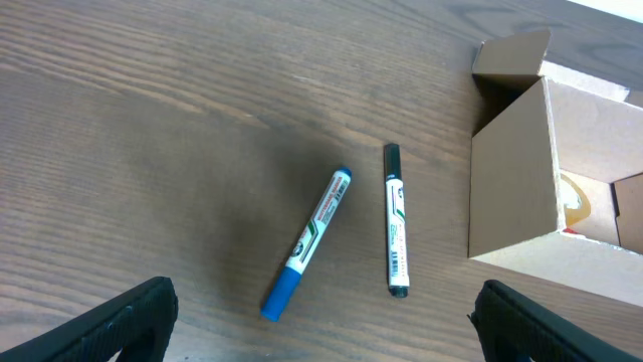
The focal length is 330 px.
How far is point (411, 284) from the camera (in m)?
0.277
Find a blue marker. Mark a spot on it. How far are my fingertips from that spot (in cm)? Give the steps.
Where the fingertips would meet: at (320, 297), depth ≈ 9.5 cm
Blue marker: at (286, 283), depth ≈ 24.6 cm
Forward = object depth − fingertip depth = 24.6 − 9.5 = 15.1 cm
Right of the fingertips ≈ -2.7 cm
Down from the fingertips ≈ 4.3 cm
Straight-line distance = √(forward² + right² + down²) = √(15.1² + (-2.7)² + 4.3²) = 15.9 cm
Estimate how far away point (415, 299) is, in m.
0.272
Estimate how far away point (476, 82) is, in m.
0.390
